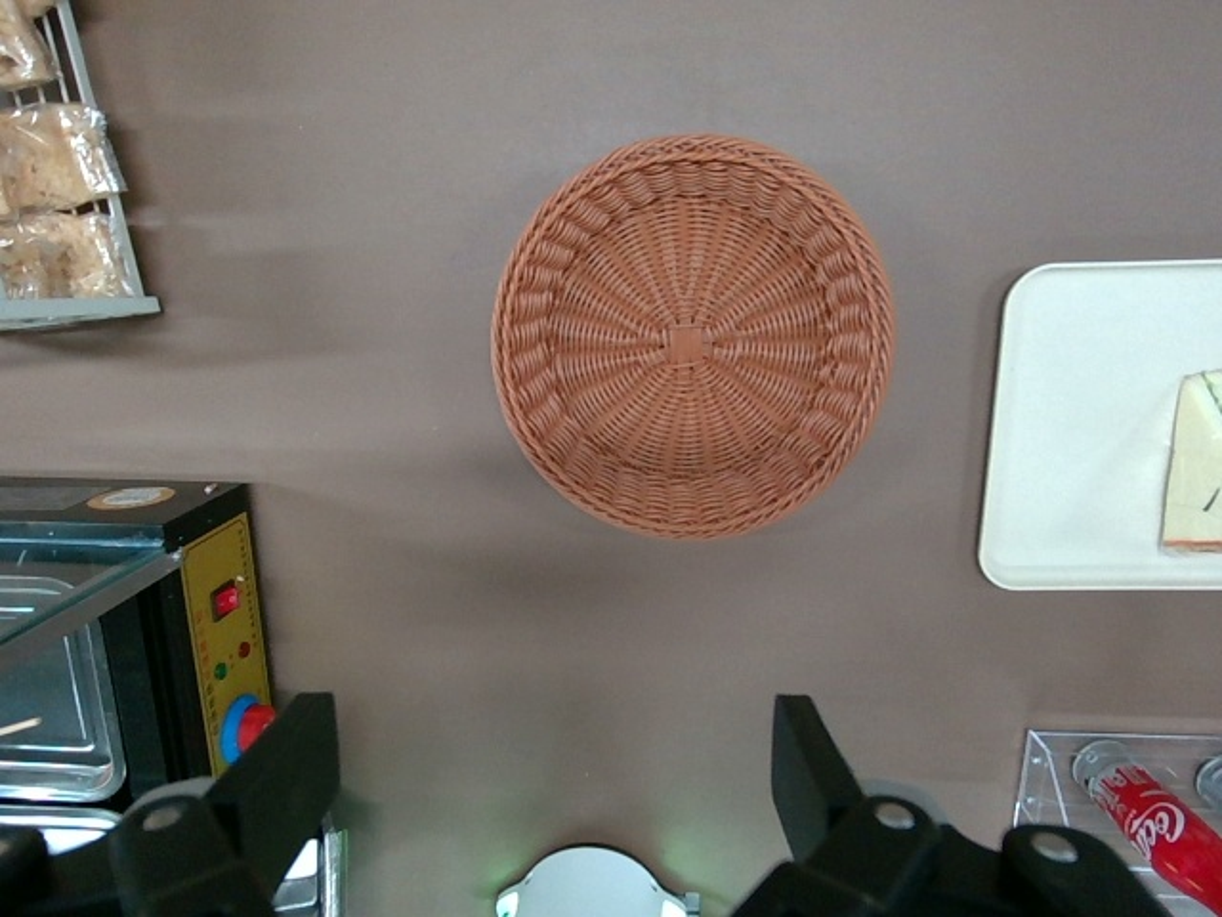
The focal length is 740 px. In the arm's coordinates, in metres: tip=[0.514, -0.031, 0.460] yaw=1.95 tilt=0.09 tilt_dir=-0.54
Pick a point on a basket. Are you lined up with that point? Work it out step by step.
Basket: pixel (694, 333)
Where the gripper would land: (639, 410)
Error right in the picture ~ 0.042 m
Error up in the picture ~ 0.061 m
Picture right, in the arm's axes = (cos(yaw), sin(yaw)) = (cos(1.95), sin(1.95)) = (-0.370, 0.929)
Picture up, in the arm's axes = (-sin(yaw), cos(yaw)) = (-0.929, -0.370)
Move = error right * picture right + error up * picture up = 0.042 * (-0.370, 0.929) + 0.061 * (-0.929, -0.370) = (-0.072, 0.016) m
Target = tip + move = (0.514, -0.031) + (-0.072, 0.016) = (0.442, -0.015) m
Distance to move = sqrt((-0.072)**2 + 0.016**2) = 0.074 m
Lined up (within 0.02 m)? 0.074 >= 0.02, so no
